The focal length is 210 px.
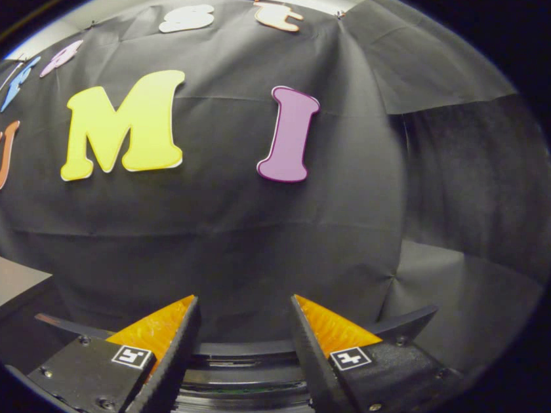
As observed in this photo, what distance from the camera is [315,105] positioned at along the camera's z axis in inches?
19.58

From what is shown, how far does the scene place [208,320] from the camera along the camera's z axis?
0.491 meters

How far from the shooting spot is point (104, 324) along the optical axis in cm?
39.8

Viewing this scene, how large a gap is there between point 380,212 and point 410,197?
0.115m

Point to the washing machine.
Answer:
(243, 400)

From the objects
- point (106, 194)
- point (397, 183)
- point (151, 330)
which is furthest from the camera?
point (397, 183)

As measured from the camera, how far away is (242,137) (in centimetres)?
46.4

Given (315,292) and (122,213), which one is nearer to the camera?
(122,213)

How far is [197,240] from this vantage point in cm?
46.5

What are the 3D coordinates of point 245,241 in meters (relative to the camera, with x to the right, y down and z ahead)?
(-0.071, 0.096, 0.497)

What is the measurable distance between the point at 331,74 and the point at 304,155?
31.1 centimetres

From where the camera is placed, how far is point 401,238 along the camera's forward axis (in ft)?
1.663

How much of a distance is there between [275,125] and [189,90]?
9.20 inches

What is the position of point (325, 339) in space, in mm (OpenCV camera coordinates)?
(28, 75, 82)

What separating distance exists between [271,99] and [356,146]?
255 millimetres

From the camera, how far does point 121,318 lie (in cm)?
41.7

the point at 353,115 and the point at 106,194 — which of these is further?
the point at 353,115

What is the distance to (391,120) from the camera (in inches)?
19.05
